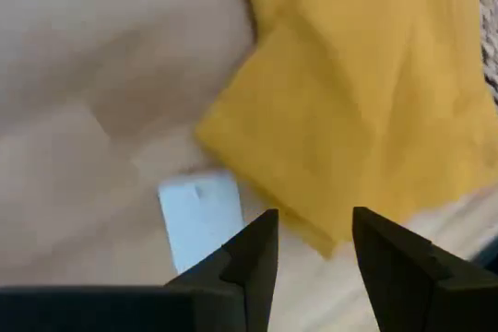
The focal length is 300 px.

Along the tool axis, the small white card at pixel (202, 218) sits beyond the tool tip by 3.1cm.
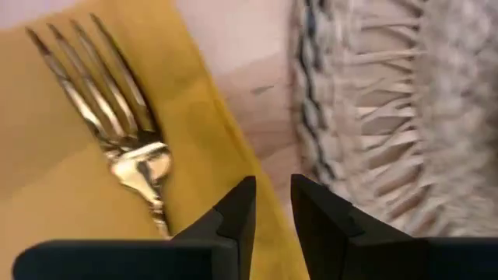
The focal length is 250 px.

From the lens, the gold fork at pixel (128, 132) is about 10.6cm away.
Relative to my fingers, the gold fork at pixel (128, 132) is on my left.
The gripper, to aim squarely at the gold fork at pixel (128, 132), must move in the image up.
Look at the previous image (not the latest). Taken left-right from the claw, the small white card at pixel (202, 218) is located 5.3cm to the left.
